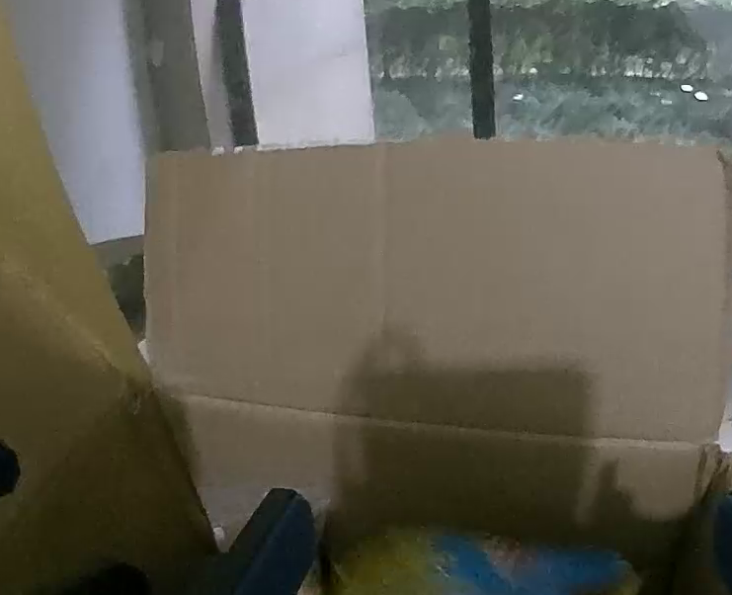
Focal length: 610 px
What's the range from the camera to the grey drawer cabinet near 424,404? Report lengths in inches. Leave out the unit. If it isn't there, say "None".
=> None
